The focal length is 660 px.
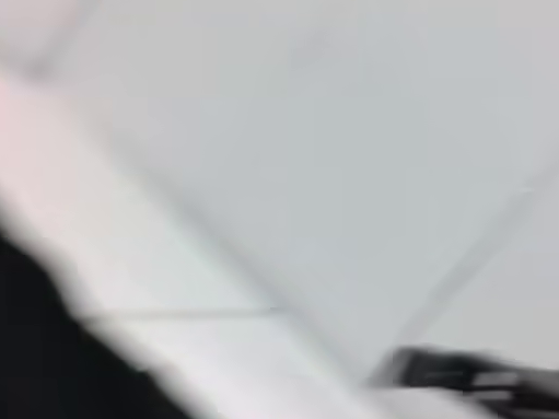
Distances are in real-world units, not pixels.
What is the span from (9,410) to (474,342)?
1.907 ft

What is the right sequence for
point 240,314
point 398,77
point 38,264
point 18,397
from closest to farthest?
point 18,397, point 38,264, point 240,314, point 398,77

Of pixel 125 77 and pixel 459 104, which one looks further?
pixel 125 77

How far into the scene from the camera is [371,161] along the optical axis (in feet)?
2.857

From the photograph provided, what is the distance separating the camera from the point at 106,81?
1.071 metres

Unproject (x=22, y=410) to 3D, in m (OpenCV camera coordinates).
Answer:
(-0.140, 0.110, 0.363)

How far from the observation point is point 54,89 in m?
0.891

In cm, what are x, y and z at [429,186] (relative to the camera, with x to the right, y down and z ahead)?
(18.7, -2.9, 83.5)

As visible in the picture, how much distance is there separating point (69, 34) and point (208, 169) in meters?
0.305

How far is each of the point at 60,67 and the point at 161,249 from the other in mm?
480

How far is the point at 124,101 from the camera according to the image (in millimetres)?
1054

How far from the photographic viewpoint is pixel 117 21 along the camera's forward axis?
1069 mm

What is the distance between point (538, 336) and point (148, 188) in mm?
488

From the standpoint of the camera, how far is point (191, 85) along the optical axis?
1.000 m

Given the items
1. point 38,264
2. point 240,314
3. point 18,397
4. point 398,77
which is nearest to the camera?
point 18,397

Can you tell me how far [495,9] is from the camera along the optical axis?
2.678 feet

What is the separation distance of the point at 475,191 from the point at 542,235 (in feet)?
0.299

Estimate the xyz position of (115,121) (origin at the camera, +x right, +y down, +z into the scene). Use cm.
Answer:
(-23.4, -12.5, 95.5)

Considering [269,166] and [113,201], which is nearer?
[113,201]

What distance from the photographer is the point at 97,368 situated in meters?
0.438

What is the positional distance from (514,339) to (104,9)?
78.7 centimetres

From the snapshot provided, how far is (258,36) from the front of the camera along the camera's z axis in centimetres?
95.7
